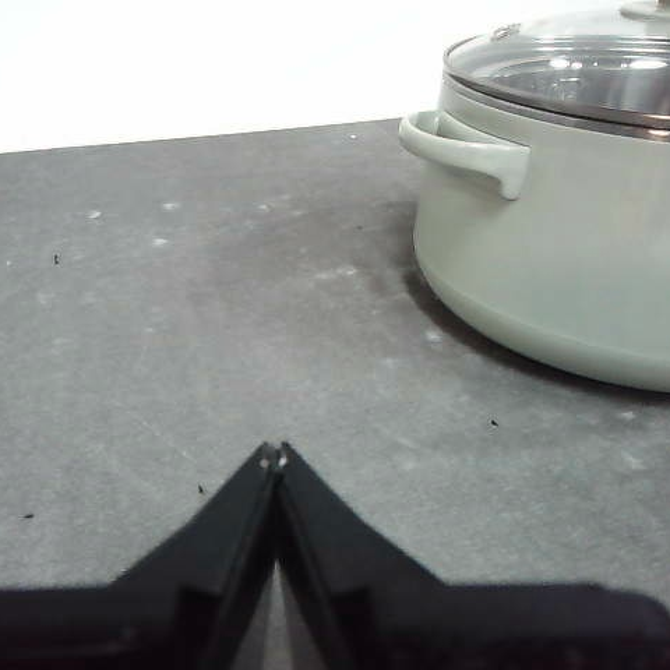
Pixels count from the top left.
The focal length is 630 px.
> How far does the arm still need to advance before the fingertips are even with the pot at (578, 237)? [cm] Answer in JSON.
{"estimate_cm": 16.6}
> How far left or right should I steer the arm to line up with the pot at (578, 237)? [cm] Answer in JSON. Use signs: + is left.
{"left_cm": -13.5}
